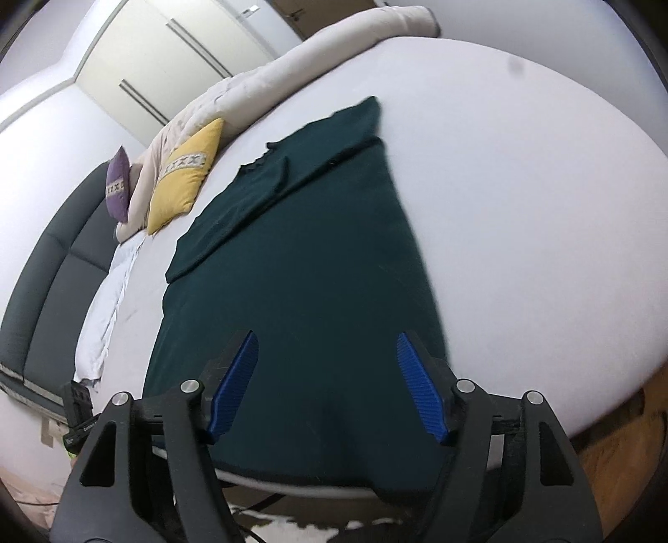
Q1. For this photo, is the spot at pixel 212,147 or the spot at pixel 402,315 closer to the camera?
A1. The spot at pixel 402,315.

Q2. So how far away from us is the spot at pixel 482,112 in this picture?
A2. 21.8 centimeters.

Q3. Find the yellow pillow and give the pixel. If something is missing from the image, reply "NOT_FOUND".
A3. 183,175

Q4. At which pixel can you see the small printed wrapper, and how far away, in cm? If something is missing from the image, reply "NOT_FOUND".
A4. NOT_FOUND

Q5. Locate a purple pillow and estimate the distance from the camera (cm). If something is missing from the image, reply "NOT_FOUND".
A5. 118,183, 120.9 centimeters

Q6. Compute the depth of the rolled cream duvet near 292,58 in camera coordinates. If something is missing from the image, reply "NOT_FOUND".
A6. 68.9 centimeters.

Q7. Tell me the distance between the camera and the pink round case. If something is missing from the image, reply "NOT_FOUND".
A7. NOT_FOUND

